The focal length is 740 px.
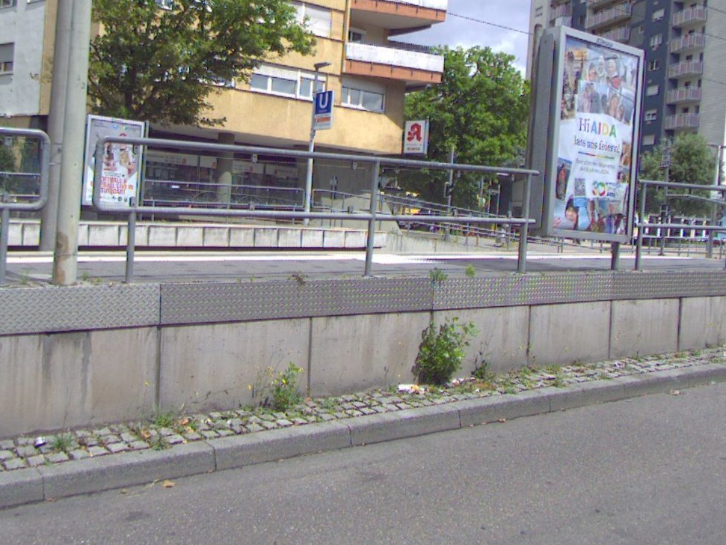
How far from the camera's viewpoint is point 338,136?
3301 cm

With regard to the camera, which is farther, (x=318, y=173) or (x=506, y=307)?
(x=318, y=173)

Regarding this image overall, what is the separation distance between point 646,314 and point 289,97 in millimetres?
25014

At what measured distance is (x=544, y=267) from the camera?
7.13 metres

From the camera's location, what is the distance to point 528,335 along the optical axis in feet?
22.9

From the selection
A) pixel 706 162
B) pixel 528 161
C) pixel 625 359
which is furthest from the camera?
pixel 706 162

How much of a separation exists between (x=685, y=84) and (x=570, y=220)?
8606 cm

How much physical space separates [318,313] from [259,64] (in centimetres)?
2658

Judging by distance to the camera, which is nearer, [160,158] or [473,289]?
[473,289]

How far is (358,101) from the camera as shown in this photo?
110 ft

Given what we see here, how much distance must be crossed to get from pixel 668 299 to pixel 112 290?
6.21 m

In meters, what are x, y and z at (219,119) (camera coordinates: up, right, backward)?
(5.31, -5.18, -25.96)

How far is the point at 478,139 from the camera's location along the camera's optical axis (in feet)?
134

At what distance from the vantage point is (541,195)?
23.3 ft

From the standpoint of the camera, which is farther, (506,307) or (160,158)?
(160,158)

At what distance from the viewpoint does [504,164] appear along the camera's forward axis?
6.77 m

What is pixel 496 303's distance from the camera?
6.68 meters

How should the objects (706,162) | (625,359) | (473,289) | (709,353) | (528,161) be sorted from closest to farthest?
(473,289)
(528,161)
(625,359)
(709,353)
(706,162)

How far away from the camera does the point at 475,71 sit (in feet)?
139

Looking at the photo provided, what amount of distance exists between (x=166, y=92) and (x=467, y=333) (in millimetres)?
18911

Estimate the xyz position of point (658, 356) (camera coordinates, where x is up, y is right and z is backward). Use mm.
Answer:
(-767, 2829, -7855)

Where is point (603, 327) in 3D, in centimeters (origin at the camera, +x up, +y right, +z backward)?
(-49, 229, -771)

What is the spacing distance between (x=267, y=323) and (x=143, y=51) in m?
19.9
